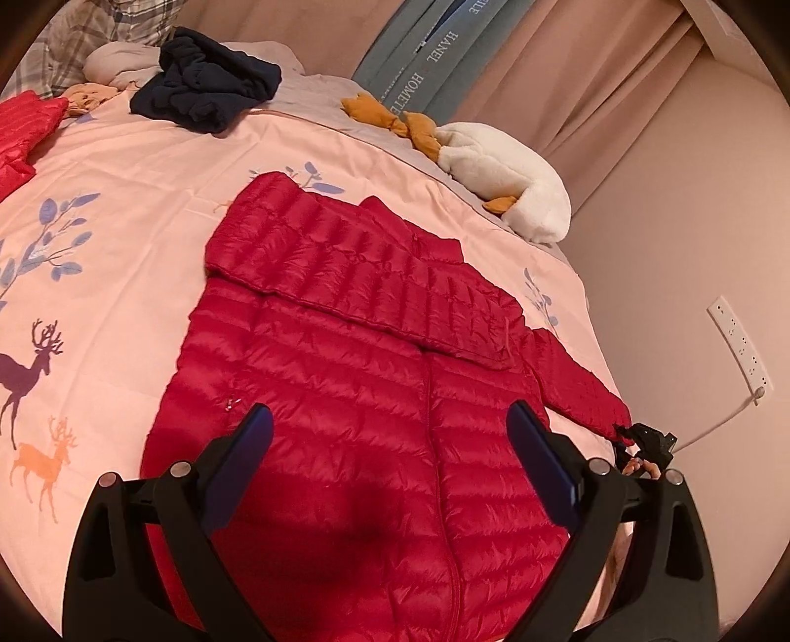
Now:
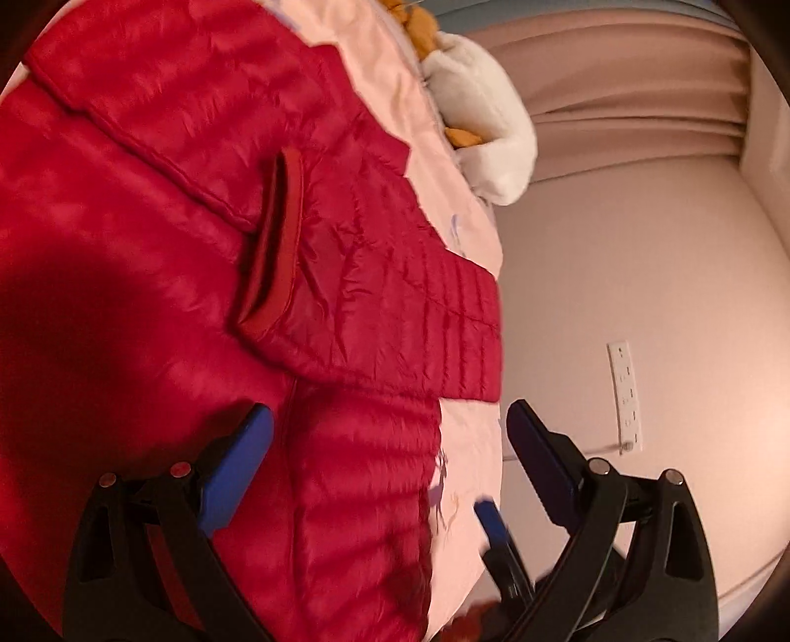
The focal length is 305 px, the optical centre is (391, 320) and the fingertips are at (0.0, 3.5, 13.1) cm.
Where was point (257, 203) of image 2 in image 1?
[380, 315]
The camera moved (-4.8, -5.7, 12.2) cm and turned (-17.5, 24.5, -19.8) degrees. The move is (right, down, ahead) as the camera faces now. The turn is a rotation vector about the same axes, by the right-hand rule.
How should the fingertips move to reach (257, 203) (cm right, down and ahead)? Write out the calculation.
In image 1: (380, 315)
Lens distortion: too large to triangulate
Depth by eye ~ 12.2 cm
Right of the camera ~ -6.1 cm
Down from the camera ~ -5.4 cm
Offset = (right, down, depth) - fingertips = (-6.1, -5.4, 12.2) - (0.0, 3.5, 13.1) = (-6.1, -8.9, -0.9) cm
Between the fingers? no
